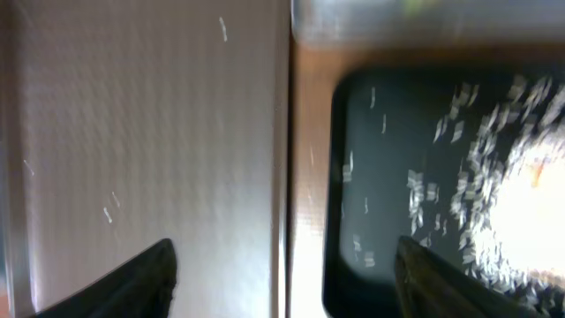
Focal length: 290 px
The black tray @ x=415, y=89 lies ahead of the gripper tips, along the gripper axis, by 14.3 centimetres.
The TCP must translate sideways to align with the black tray @ x=415, y=89, by 10.0 centimetres right.
